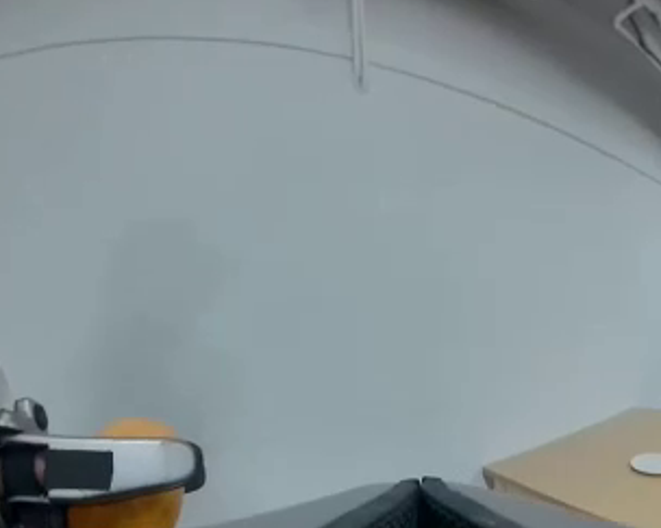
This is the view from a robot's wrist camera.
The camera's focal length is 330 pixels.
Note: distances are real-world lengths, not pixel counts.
I'd like to know the distance between pixel (129, 411) and pixel (153, 329). It comes to 186 mm.
What depth would a depth sensor at the camera report for pixel (514, 242)? 998 mm from the camera.
What's the distance from my viewpoint to pixel (207, 46)? About 908 mm.
Which one is farther, camera-wise: pixel (129, 411) or pixel (564, 233)? I think pixel (564, 233).
Judging by depth only, is pixel (407, 94) nearer to the viewer than pixel (518, 446)? (yes/no) no
Depth of pixel (153, 329) from the viewer? It's about 715 mm away.
